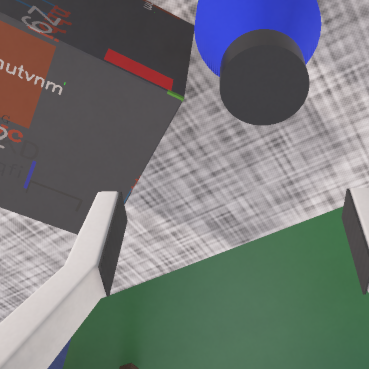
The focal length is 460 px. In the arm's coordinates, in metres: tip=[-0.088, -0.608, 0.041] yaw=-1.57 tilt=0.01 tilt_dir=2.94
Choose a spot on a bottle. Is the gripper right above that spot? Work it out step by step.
Bottle: pixel (256, 21)
Going straight down, the gripper lands at: (232, 98)
Offset right in the image ≈ 0.009 m
Offset up in the image ≈ 0.018 m
Image right, in the arm's axes = (cos(yaw), sin(yaw)) = (cos(-1.57), sin(-1.57)) = (0.001, -1.000)
Image up, in the arm's axes = (-sin(yaw), cos(yaw)) = (1.000, 0.001)
Move = offset right × image right + offset up × image up = 0.009 × (0.001, -1.000) + 0.018 × (1.000, 0.001) = (0.018, -0.009) m
Target = tip + move = (-0.088, -0.608) + (0.018, -0.009) = (-0.070, -0.617) m
Length of the move = √(0.018² + (-0.009)²) = 0.02012 m
Lined up (within 0.02 m)? 0.02012 ≥ 0.02, so no
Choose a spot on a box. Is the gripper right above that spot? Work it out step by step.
Box: pixel (30, 77)
Going straight down, the gripper lands at: (232, 98)
Offset right in the image ≈ -0.096 m
Offset up in the image ≈ -0.021 m (measured in the arm's xy plane; from this camera angle, the point appears above the landing spot)
Image right, in the arm's axes = (cos(yaw), sin(yaw)) = (cos(-1.57), sin(-1.57)) = (0.001, -1.000)
Image up, in the arm's axes = (-sin(yaw), cos(yaw)) = (1.000, 0.001)
Move = offset right × image right + offset up × image up = -0.096 × (0.001, -1.000) + (-0.021) × (1.000, 0.001) = (-0.021, 0.096) m
Target = tip + move = (-0.088, -0.608) + (-0.021, 0.096) = (-0.109, -0.512) m
Length of the move = √((-0.021)² + 0.096²) = 0.098 m
Lined up (within 0.02 m)? 0.098 ≥ 0.02, so no
